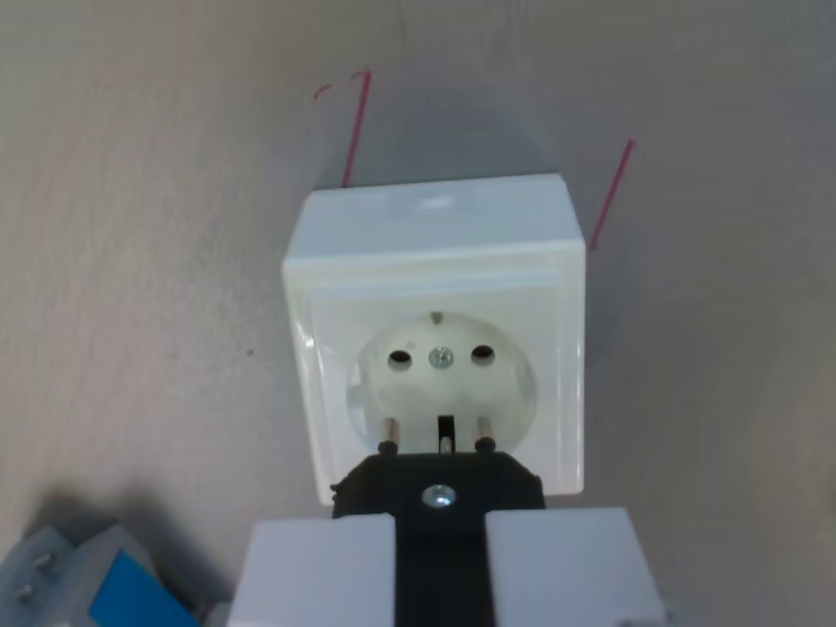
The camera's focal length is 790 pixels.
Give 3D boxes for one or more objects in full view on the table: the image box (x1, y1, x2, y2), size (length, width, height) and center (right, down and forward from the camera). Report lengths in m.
- white power socket: [283, 175, 585, 504]; [0.059, 0.058, 0.052]; [0.005, 0.003, 0.183] m

